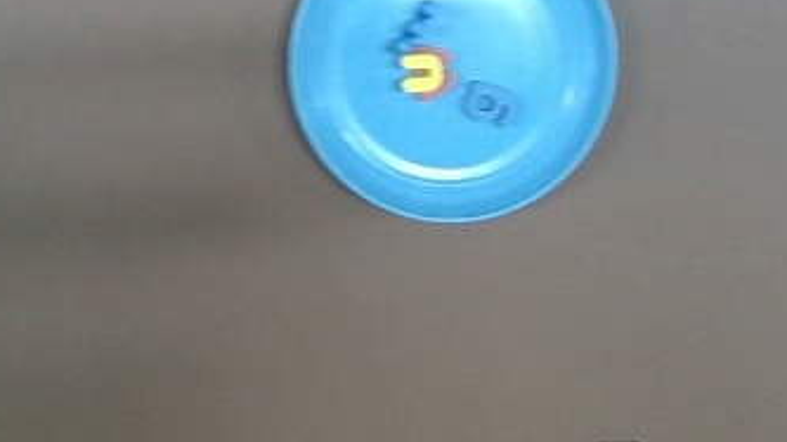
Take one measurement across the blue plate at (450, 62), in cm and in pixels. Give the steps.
Physical size ≈ 19.8 cm
Edges: (289, 61), (615, 61)
Apparent size = 615 - 289 = 326 px
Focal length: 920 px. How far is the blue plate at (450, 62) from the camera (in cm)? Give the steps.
Depth = focal length · physical size / apparent size = 920 · 19.8 / 326 = 55.9 cm
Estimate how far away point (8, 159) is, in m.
0.586
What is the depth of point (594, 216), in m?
0.600
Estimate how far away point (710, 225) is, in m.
0.602
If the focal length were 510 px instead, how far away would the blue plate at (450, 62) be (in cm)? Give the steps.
Depth = focal length · physical size / apparent size = 510 · 19.8 / 326 = 31.0 cm
